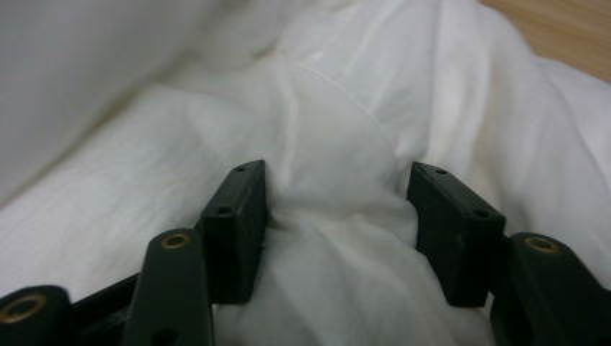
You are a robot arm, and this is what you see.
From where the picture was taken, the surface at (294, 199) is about 5.0 inches away.
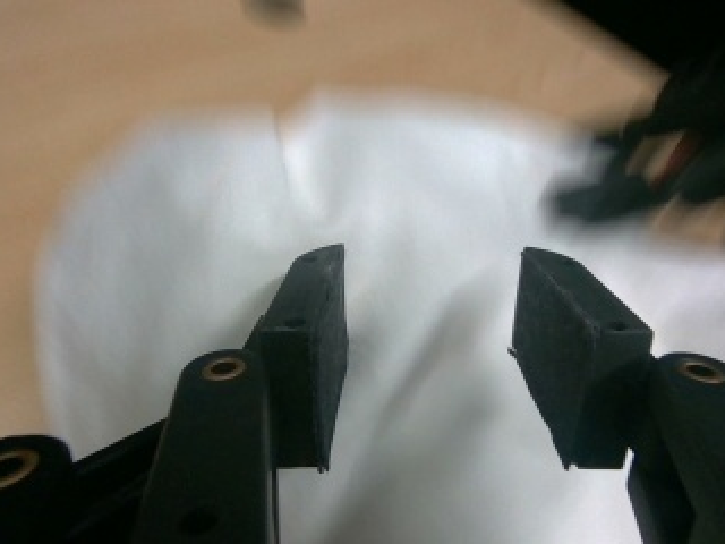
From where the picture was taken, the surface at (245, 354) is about 3.0 inches away.
